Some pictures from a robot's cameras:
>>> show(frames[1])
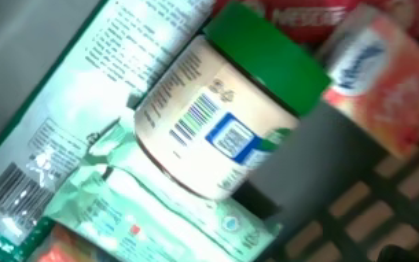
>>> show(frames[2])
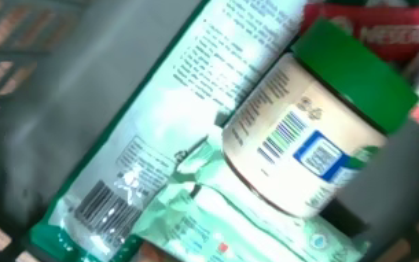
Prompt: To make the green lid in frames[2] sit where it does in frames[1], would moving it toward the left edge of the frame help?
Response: yes

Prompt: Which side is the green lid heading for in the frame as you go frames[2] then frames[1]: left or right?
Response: left

